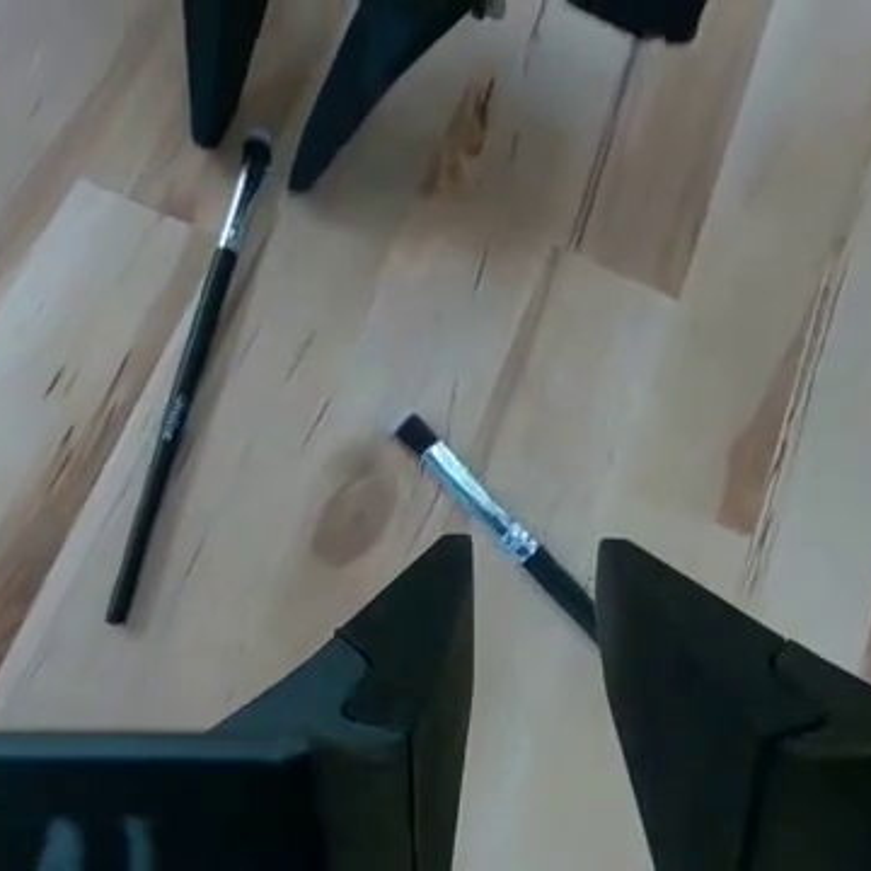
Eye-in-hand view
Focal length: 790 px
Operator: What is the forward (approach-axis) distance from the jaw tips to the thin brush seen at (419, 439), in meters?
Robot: 0.107 meters
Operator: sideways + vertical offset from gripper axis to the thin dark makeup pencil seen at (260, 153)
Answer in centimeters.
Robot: 7.4 centimeters to the left, 5.7 centimeters up
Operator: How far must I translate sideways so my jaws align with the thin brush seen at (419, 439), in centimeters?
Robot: 2.6 centimeters to the left
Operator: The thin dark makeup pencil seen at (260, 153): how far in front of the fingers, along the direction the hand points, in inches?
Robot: 5.8 inches
